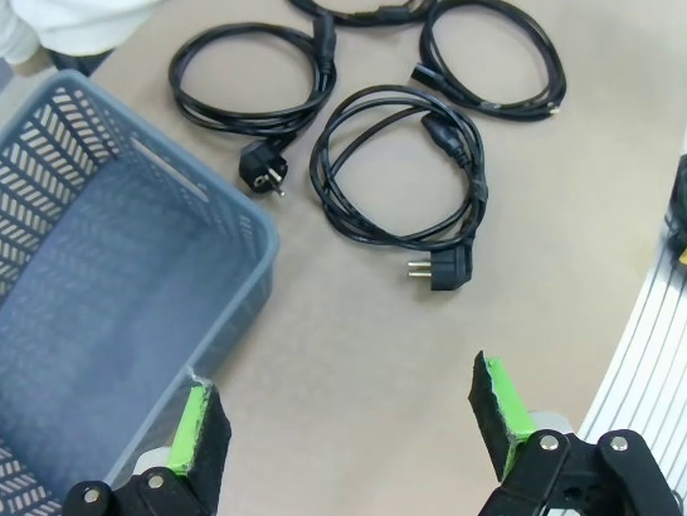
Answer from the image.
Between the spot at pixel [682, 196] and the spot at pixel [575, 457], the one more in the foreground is the spot at pixel [575, 457].
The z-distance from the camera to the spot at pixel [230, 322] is 264 mm.
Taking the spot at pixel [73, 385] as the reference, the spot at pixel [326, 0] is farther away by 110 mm.
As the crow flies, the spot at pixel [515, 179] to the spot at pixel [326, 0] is 280 mm.
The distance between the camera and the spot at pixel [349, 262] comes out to 383 mm.
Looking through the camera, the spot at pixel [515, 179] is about 413 mm away.
